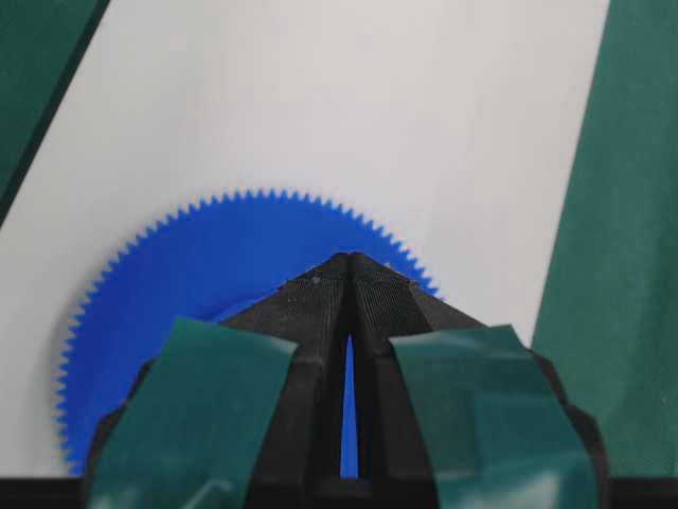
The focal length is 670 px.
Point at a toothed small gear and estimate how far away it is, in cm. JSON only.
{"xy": [222, 255], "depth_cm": 26.6}
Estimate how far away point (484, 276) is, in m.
0.282
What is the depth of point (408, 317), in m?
0.104
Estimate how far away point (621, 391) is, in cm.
27.5
